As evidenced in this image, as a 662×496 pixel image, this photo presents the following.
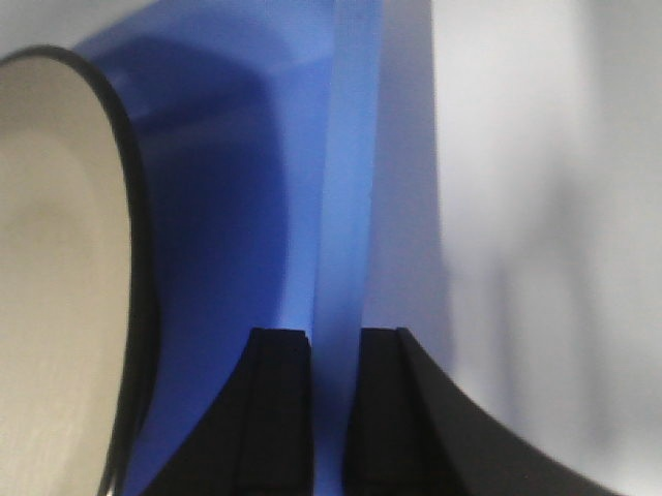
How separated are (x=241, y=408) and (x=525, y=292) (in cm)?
11.3

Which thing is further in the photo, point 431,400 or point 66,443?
point 66,443

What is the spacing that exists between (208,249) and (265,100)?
7.2 cm

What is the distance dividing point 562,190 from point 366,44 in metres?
0.095

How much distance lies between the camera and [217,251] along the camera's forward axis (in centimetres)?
23.0

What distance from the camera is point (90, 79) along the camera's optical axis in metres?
0.155

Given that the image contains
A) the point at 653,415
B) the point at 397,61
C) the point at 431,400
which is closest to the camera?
the point at 431,400

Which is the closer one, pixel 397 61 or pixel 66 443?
pixel 66 443

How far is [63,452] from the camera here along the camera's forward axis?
0.166 meters

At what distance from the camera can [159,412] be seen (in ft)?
0.699

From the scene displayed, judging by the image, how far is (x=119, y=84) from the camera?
25.3 centimetres

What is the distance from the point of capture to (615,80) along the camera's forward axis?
0.160m

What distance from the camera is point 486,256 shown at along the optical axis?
0.171m

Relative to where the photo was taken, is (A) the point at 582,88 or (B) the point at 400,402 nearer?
(B) the point at 400,402

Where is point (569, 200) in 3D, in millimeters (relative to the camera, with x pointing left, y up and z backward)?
(-75, 10, -161)

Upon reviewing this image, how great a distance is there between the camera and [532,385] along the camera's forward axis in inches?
6.21

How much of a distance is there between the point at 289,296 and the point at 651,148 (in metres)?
0.133

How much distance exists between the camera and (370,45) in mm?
99

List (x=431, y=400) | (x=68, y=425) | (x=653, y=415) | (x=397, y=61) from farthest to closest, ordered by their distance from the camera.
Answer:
(x=397, y=61) → (x=68, y=425) → (x=653, y=415) → (x=431, y=400)

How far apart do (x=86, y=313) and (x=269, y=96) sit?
0.386 ft

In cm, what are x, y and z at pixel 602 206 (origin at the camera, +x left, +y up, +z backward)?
(-8.2, 0.8, -15.6)

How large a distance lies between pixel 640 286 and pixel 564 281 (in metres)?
0.020

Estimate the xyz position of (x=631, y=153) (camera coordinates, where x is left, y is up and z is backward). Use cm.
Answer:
(-9.0, 2.4, -15.5)
